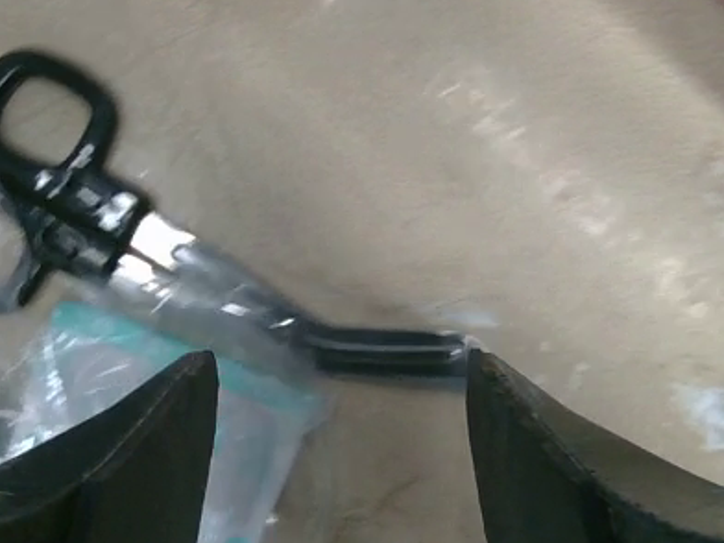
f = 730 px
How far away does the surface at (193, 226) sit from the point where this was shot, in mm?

171 mm

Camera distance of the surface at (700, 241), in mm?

170 mm

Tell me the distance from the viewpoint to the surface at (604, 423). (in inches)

7 in

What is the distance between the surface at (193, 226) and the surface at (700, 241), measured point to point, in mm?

119 mm

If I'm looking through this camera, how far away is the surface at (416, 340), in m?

0.17 m

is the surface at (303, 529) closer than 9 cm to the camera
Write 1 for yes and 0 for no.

0

